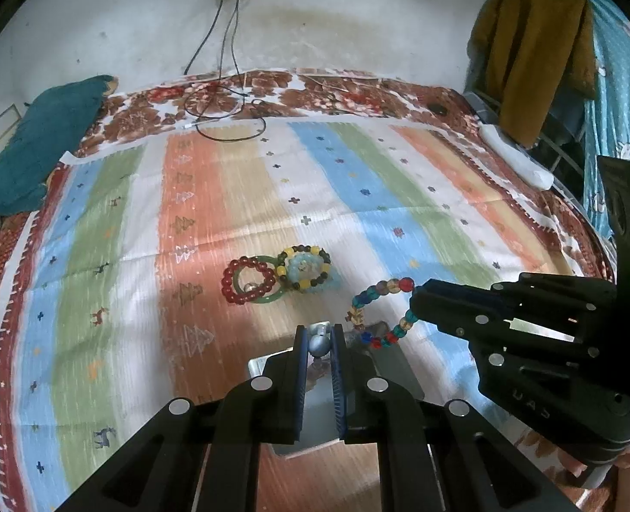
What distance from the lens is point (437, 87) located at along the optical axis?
96.7 cm

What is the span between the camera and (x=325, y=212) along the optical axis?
43.5cm

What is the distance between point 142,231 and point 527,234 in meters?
0.841

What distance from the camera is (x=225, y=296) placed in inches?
12.24

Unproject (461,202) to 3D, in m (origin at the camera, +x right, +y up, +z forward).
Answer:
(0.338, 0.127, 0.542)

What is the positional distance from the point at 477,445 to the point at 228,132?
69.0cm

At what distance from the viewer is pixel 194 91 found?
2.302ft

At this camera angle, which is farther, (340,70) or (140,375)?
(340,70)

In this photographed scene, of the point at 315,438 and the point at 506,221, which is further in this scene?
the point at 506,221

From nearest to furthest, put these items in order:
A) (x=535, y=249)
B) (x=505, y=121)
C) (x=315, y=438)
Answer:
1. (x=315, y=438)
2. (x=535, y=249)
3. (x=505, y=121)

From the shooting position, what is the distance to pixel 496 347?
9.2 cm

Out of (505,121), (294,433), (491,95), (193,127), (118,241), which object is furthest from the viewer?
(491,95)

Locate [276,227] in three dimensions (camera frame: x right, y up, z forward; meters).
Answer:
(-0.058, 0.043, 0.398)

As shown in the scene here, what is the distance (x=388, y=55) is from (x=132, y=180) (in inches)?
42.56

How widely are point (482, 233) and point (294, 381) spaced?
0.549 m

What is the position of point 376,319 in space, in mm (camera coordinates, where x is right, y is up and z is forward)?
(77, -80, 320)

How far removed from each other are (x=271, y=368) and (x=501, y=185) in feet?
2.905

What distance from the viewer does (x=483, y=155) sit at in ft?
2.644

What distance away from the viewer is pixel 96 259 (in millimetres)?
309

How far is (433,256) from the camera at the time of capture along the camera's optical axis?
0.411 m

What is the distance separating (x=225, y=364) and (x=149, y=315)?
0.380 feet

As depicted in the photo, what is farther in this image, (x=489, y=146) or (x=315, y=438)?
(x=489, y=146)

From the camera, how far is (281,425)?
0.062 m
